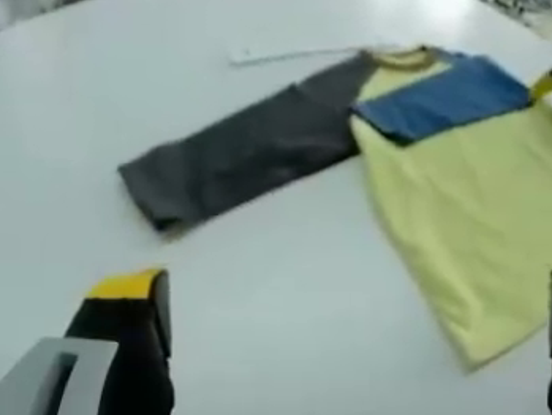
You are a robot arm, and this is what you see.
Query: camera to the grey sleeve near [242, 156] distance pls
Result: I'd estimate 0.334 metres.
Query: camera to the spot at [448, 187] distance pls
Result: I'd estimate 0.295 metres.
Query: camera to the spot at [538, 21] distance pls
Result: I'd estimate 2.392 metres.
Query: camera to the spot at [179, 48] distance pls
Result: I'd estimate 0.507 metres.
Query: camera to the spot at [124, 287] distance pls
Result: I'd estimate 0.104 metres.
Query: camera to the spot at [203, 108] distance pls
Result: I'd estimate 0.395 metres.
